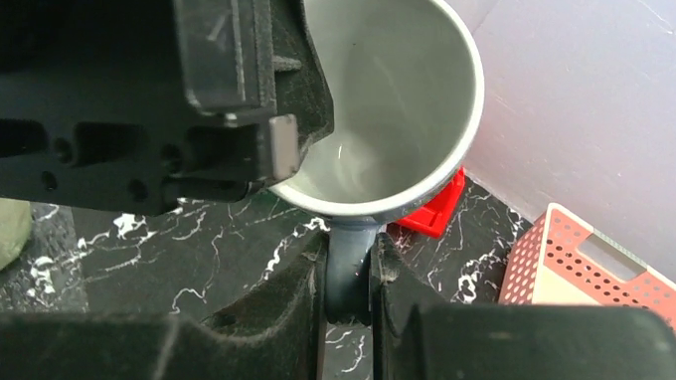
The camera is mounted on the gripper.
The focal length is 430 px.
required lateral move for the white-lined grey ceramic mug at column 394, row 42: right
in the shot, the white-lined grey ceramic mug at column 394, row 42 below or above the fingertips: above
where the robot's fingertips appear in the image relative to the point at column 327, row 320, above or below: above
